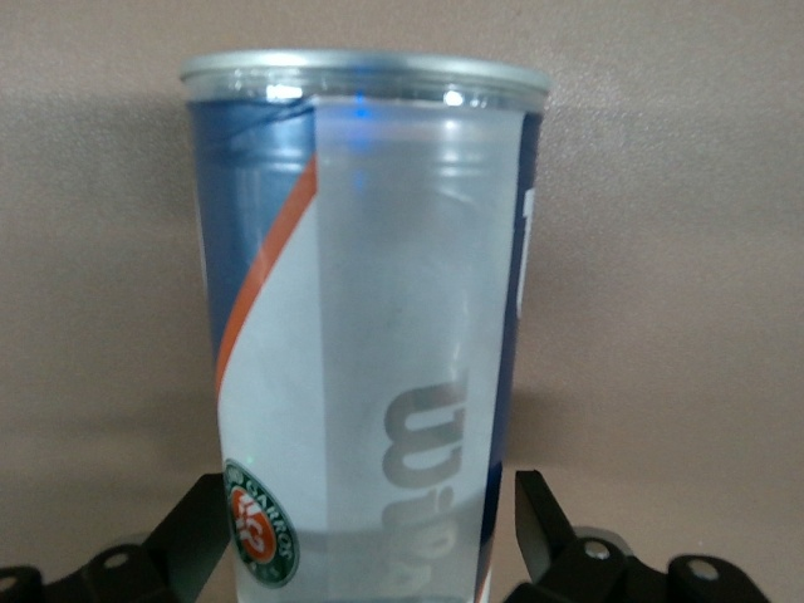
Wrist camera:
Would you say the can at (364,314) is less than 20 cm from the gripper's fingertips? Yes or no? yes
